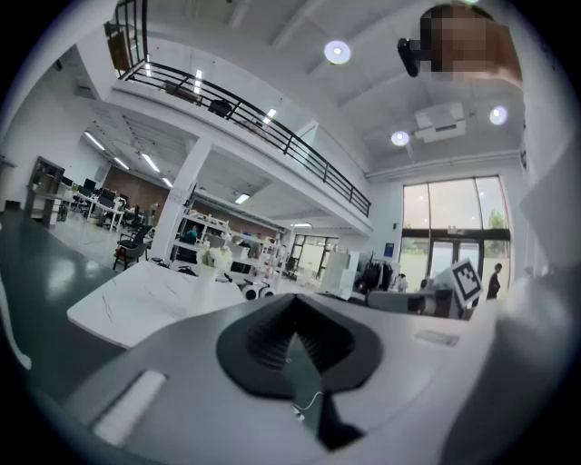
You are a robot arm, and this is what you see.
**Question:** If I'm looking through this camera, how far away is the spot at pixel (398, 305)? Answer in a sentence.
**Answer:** The distance between the lens and the spot at pixel (398, 305) is 15.3 cm.

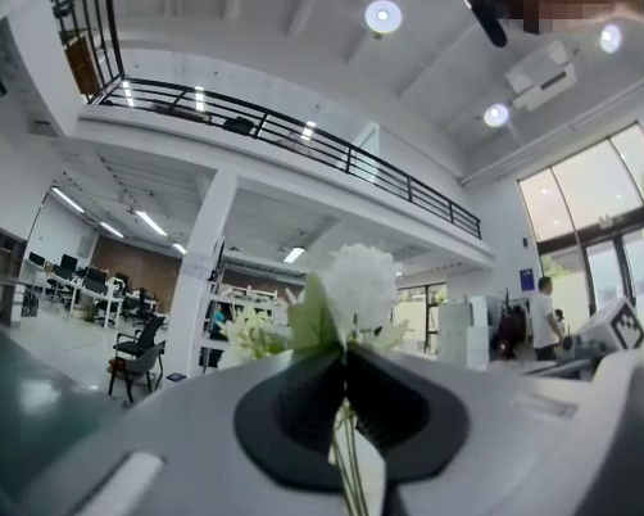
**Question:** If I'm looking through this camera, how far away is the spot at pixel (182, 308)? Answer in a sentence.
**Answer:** The distance between the lens and the spot at pixel (182, 308) is 145.6 cm.

